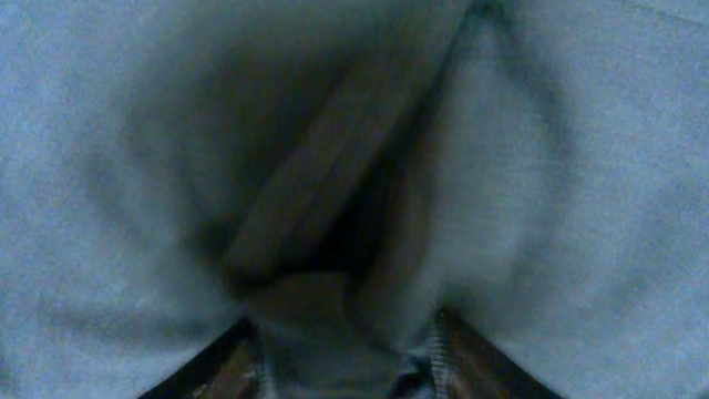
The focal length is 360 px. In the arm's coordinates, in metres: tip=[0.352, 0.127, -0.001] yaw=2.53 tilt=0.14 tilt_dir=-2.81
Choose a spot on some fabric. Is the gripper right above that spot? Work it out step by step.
Fabric: at (166, 93)
Spot straight below the gripper: (350, 329)
Gap right in the image ≈ -0.041 m
Gap up in the image ≈ 0.060 m
Image right, in the arm's axes = (cos(yaw), sin(yaw)) = (cos(2.53), sin(2.53)) = (-0.819, 0.574)
Image up, in the arm's axes = (-sin(yaw), cos(yaw)) = (-0.574, -0.819)
Move = gap right × image right + gap up × image up = -0.041 × (-0.819, 0.574) + 0.060 × (-0.574, -0.819) = (-0.001, -0.073) m
Target = tip + move = (0.352, 0.127) + (-0.001, -0.073) = (0.351, 0.054) m
Length of the move = √((-0.001)² + (-0.073)²) = 0.073 m
Lined up (within 0.02 m)? 0.073 ≥ 0.02, so no
